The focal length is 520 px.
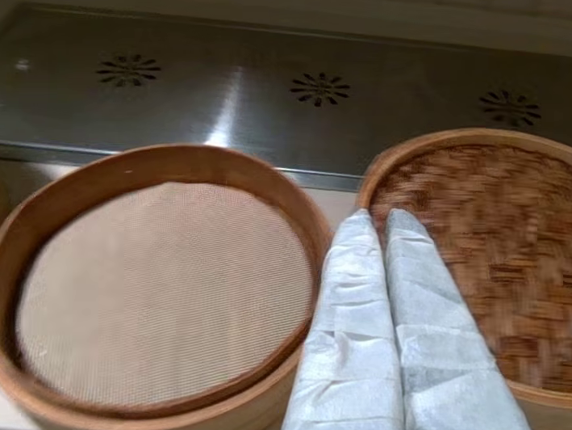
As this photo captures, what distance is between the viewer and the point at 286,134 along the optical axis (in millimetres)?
643

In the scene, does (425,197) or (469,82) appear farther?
(469,82)

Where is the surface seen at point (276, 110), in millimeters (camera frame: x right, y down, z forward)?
(-11, -133, 678)

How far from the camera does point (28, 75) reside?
0.733 meters

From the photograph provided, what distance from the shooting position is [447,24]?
32.85 inches

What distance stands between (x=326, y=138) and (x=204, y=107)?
6.53 inches

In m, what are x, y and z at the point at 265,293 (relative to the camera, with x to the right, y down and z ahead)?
(-0.016, 0.068, 0.445)

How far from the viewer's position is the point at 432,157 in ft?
1.473

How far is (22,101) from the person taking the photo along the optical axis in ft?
2.271

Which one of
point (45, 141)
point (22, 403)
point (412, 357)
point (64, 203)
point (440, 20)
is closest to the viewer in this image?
point (412, 357)

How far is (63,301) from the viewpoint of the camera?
43.8cm

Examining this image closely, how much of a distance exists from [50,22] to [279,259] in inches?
23.74

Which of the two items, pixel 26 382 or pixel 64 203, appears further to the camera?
pixel 64 203

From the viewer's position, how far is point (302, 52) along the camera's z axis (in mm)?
785

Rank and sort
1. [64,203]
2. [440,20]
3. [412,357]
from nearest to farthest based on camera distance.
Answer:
[412,357] → [64,203] → [440,20]

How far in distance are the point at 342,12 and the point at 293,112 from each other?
0.923 ft

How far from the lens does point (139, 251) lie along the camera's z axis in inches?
18.67

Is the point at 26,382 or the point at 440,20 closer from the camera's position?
the point at 26,382

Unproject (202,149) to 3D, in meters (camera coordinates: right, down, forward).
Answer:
(-0.078, -0.062, 0.511)

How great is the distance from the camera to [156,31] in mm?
823

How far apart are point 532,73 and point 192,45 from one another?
501 millimetres

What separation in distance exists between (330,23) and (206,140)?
0.340 m

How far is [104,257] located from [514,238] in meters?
0.344
